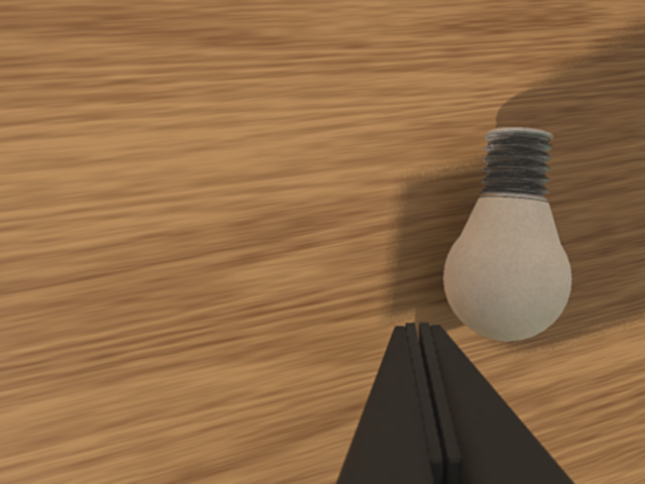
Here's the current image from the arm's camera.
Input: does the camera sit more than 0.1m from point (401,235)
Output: Yes
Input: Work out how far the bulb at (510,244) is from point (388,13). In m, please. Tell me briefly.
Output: Approximately 0.054m.
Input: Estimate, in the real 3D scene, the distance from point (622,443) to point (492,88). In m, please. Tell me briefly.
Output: Roughly 0.092m in a straight line.
